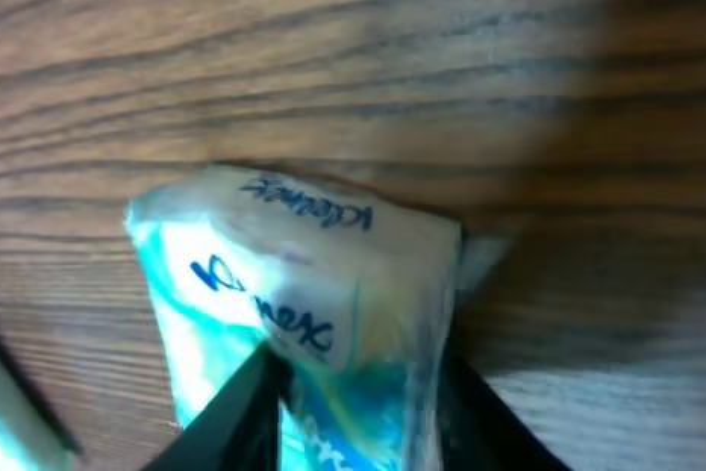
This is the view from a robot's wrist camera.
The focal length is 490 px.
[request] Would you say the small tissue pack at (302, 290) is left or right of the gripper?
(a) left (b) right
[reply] a
